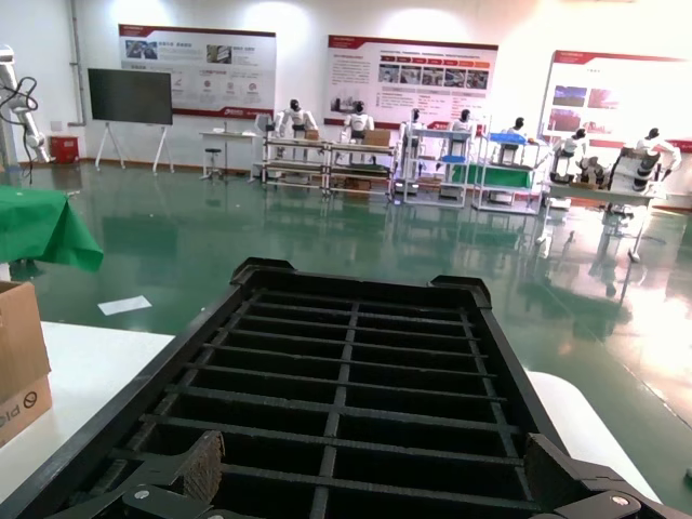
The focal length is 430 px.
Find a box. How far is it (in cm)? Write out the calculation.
Position in the image: (25, 368)
Endpoints: (25, 283), (25, 427)
Apparent size = 427 - 283 = 144 px
Real size ≈ 16.6 cm
Distance = focal length * real size / apparent size = 430 * 16.6 / 144 = 49.6 cm
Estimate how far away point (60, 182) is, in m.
5.52
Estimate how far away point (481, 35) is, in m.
5.59
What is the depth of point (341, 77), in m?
5.91
